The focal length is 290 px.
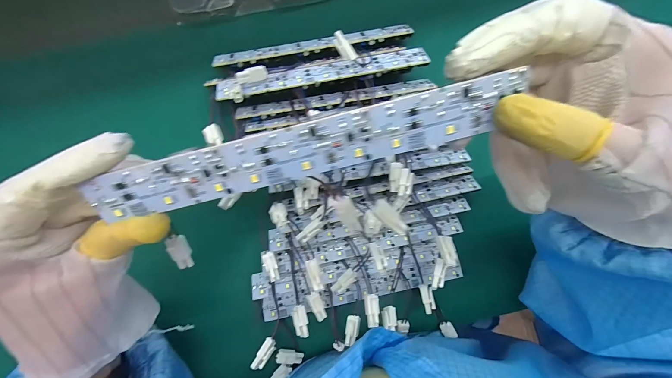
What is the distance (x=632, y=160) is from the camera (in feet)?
0.345

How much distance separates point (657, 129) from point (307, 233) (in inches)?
8.27

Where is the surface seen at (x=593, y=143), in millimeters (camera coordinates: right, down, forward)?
(94, -17, 107)

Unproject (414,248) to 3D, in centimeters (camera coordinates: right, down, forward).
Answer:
(7.5, 5.7, 28.2)

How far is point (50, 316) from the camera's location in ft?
0.446

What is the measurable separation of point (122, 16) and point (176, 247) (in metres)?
0.705

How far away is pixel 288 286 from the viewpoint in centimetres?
27.1

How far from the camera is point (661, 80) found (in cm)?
11.1

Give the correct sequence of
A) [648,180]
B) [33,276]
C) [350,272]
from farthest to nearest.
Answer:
[350,272] > [33,276] > [648,180]

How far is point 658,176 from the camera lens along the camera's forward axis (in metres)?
0.105

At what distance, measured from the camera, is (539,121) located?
4.41 inches

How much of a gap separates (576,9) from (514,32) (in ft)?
0.075

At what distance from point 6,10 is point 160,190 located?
22.72 inches

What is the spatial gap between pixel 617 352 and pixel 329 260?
8.53 inches

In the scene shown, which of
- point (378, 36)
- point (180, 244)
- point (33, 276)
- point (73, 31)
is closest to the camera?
point (33, 276)

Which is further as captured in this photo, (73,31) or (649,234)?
(73,31)

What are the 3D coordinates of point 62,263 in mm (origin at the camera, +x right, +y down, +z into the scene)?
(-127, 34, 136)

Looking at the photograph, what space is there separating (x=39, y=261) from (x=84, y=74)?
0.611 m

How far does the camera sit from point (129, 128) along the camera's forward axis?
2.146ft

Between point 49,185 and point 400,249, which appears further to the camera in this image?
point 400,249

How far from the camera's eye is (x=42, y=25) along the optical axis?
0.489 m

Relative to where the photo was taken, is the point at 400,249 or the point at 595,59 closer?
the point at 595,59

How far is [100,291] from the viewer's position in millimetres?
144
